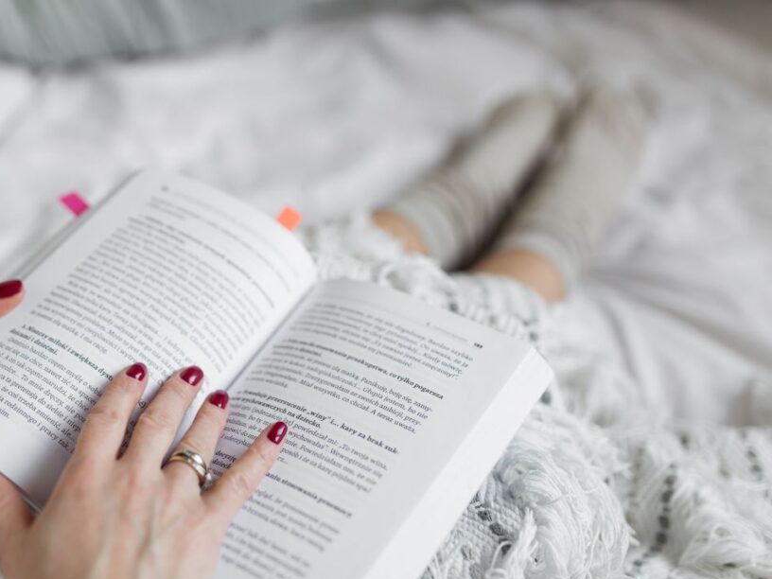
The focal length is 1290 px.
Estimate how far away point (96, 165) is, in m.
0.879
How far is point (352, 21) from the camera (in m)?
1.050
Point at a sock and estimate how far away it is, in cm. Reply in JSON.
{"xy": [581, 180], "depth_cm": 92.6}
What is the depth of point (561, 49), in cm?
105.5
